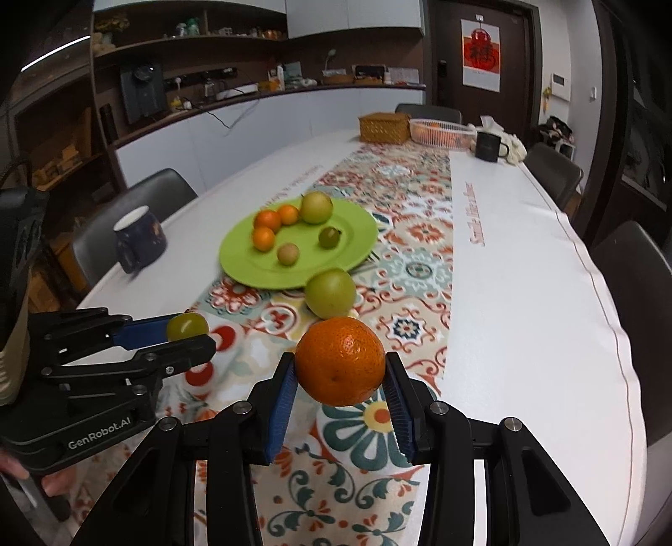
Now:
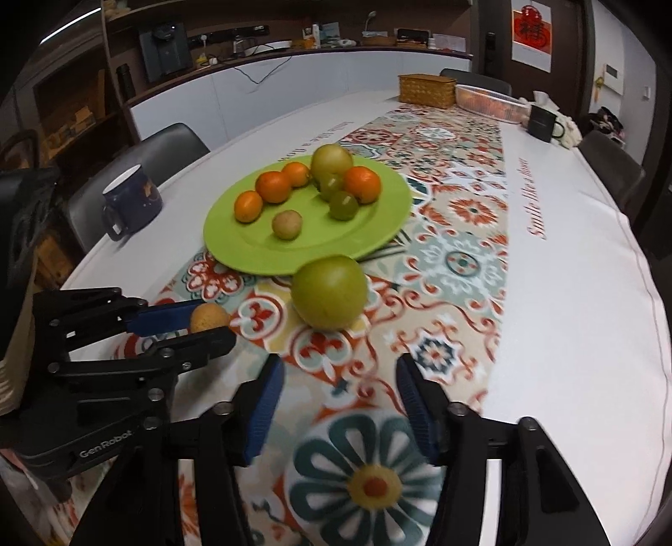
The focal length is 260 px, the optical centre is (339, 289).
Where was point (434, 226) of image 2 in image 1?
[396, 247]
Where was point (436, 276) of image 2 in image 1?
[400, 280]
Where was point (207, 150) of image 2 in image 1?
[195, 195]
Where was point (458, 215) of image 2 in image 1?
[414, 237]
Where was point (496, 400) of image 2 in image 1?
[455, 354]
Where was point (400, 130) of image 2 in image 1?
[363, 171]
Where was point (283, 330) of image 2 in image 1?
[299, 325]
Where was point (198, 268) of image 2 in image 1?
[218, 291]
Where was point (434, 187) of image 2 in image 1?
[393, 218]
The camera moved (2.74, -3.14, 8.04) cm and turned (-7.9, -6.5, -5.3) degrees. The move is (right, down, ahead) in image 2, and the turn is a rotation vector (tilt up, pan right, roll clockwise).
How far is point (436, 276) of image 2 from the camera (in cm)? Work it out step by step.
Same point in image 1: (400, 280)
Lens distortion: small
Corrected for the turn = (400, 280) rotated by (7.9, 6.5, 5.3) degrees = (435, 250)
Parallax in y = 250 - 276 = -26 px
Pixels from centre = 250 - 289 = -39 px
Depth = (focal length * move down - pixels from centre * move ahead) / parallax = (260 * (-3.14) - (-39) * 8.04) / (-26) = (-816.4 - (-313.56)) / (-26) = -502.84 / (-26) = 19.3 cm
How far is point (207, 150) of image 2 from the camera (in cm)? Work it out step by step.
Same point in image 1: (195, 195)
Lens distortion: too large to triangulate
Estimated depth ≈ 50.5 cm
